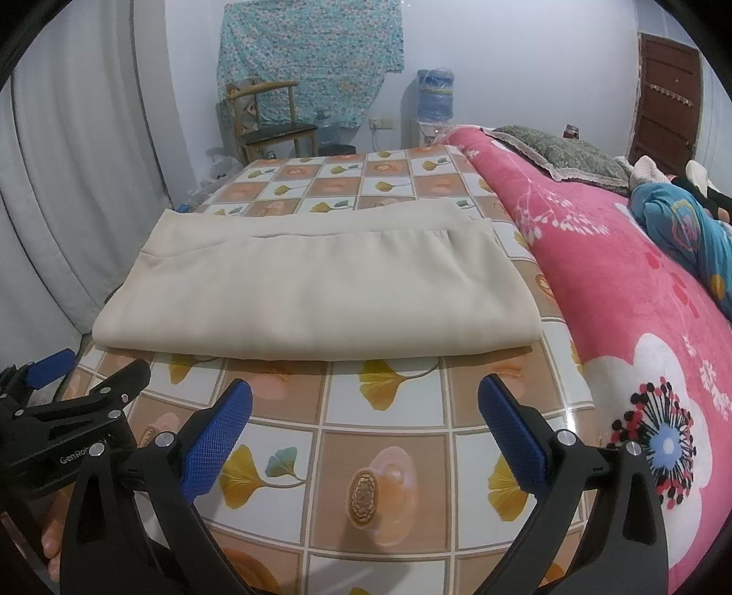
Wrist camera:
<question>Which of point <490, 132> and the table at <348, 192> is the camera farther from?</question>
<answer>point <490, 132></answer>
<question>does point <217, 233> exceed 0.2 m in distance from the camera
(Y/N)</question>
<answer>Y</answer>
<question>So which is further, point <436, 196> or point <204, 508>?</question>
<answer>point <436, 196></answer>
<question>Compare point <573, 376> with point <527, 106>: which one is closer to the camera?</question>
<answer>point <573, 376></answer>
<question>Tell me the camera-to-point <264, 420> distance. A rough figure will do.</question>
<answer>approx. 0.20 m</answer>
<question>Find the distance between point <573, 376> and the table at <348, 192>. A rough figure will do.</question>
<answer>approx. 0.44 m</answer>
